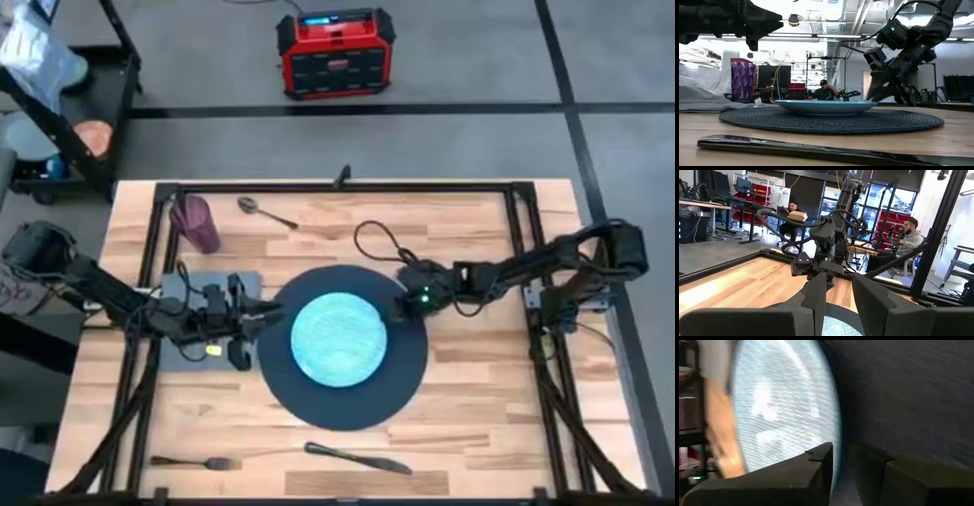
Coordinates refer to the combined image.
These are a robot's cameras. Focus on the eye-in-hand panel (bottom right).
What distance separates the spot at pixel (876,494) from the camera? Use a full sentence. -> From where the picture was taken, the spot at pixel (876,494) is about 6.7 centimetres away.
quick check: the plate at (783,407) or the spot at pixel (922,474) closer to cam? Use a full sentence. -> Checking the plate at (783,407) against the spot at pixel (922,474), the one with less depth is the spot at pixel (922,474).
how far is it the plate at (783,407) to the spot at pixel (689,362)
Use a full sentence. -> Between the plate at (783,407) and the spot at pixel (689,362), the distance is 45.1 centimetres.
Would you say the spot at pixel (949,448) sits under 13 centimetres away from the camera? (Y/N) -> Y
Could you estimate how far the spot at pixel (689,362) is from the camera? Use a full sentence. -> From where the picture was taken, the spot at pixel (689,362) is about 45.6 centimetres away.
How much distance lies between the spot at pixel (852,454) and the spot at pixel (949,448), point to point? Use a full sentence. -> The segment joining the spot at pixel (852,454) and the spot at pixel (949,448) has a length of 5.1 centimetres.
